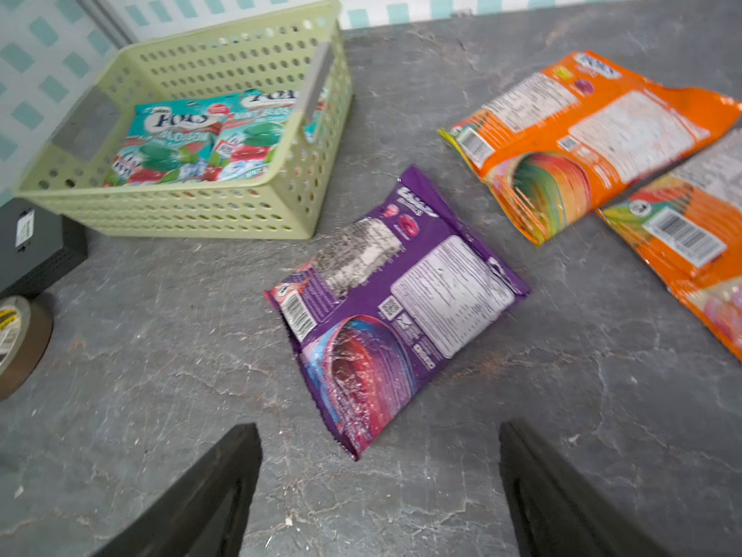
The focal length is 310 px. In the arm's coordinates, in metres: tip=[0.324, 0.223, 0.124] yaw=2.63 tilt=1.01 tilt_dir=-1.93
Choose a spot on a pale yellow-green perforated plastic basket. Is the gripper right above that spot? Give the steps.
Pale yellow-green perforated plastic basket: pixel (275, 51)
Going straight down, the gripper lands at: (425, 457)
Offset right in the image ≈ -0.134 m
Offset up in the image ≈ 0.365 m
Image right, in the arm's axes = (cos(yaw), sin(yaw)) = (cos(2.63), sin(2.63)) = (-0.872, 0.490)
Image up, in the arm's axes = (-sin(yaw), cos(yaw)) = (-0.490, -0.872)
Move = offset right × image right + offset up × image up = -0.134 × (-0.872, 0.490) + 0.365 × (-0.490, -0.872) = (-0.062, -0.384) m
Goal = tip + move = (0.324, 0.223) + (-0.062, -0.384) = (0.262, -0.161) m
Distance to move = √((-0.062)² + (-0.384)²) = 0.389 m
Lined up (within 0.02 m)? 0.389 ≥ 0.02, so no
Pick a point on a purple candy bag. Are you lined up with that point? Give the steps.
Purple candy bag: pixel (402, 288)
Going straight down, the gripper lands at: (425, 457)
Offset right in the image ≈ -0.006 m
Offset up in the image ≈ 0.094 m
Image right, in the arm's axes = (cos(yaw), sin(yaw)) = (cos(2.63), sin(2.63)) = (-0.872, 0.490)
Image up, in the arm's axes = (-sin(yaw), cos(yaw)) = (-0.490, -0.872)
Move = offset right × image right + offset up × image up = -0.006 × (-0.872, 0.490) + 0.094 × (-0.490, -0.872) = (-0.041, -0.085) m
Goal = tip + move = (0.324, 0.223) + (-0.041, -0.085) = (0.283, 0.138) m
Distance to move = √((-0.041)² + (-0.085)²) = 0.094 m
Lined up (within 0.02 m)? 0.094 ≥ 0.02, so no
